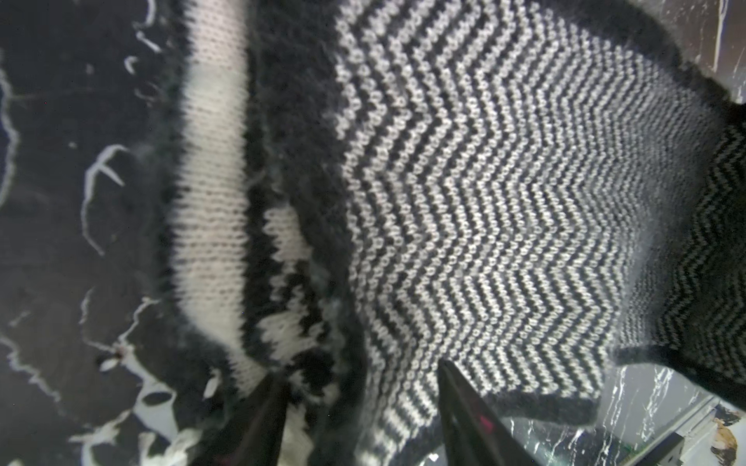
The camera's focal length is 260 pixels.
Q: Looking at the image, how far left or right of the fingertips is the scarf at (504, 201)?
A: 6.0 cm right
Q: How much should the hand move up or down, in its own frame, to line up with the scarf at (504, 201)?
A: 4.7 cm up
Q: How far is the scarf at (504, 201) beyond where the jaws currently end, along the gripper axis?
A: roughly 4.3 cm
